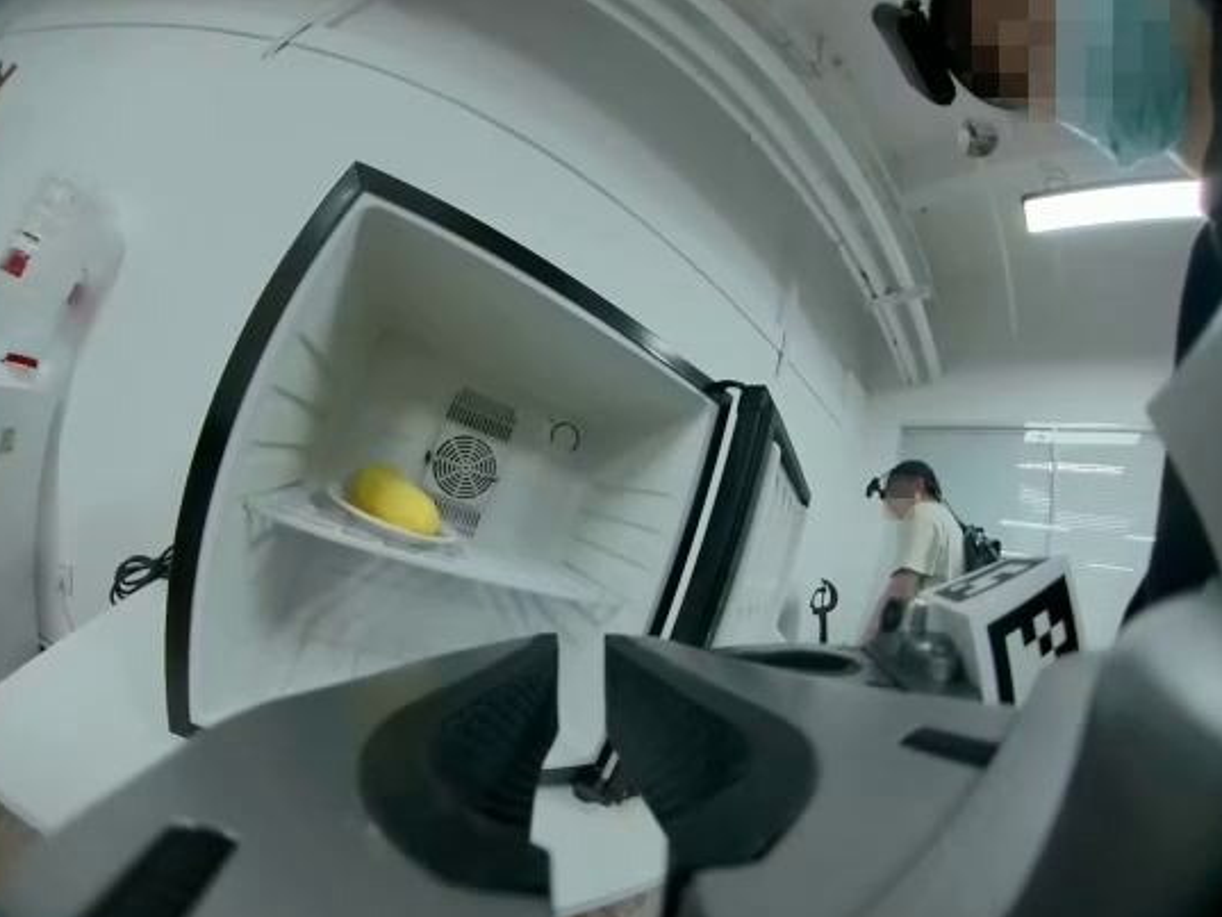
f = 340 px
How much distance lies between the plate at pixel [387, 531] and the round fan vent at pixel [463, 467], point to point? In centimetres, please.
Somewhere around 18 cm.
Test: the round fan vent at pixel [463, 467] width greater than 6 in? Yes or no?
no
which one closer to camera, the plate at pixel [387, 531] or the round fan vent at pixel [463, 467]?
It looks like the plate is nearer.
